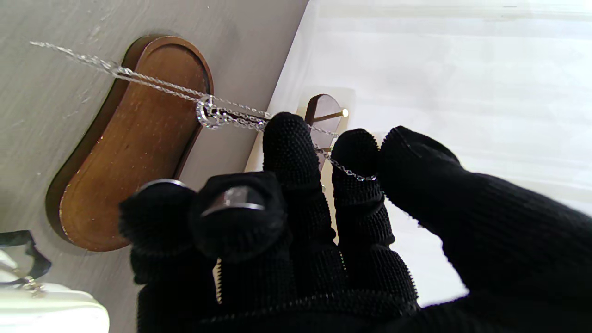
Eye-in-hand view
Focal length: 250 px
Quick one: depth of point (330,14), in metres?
about 0.631 metres
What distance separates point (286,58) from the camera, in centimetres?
about 63.1 centimetres
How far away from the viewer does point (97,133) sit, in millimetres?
about 221 millimetres
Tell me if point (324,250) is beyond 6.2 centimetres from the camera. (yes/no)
yes
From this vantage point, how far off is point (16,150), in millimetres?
about 176 millimetres
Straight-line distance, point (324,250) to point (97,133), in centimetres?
about 23.4 centimetres
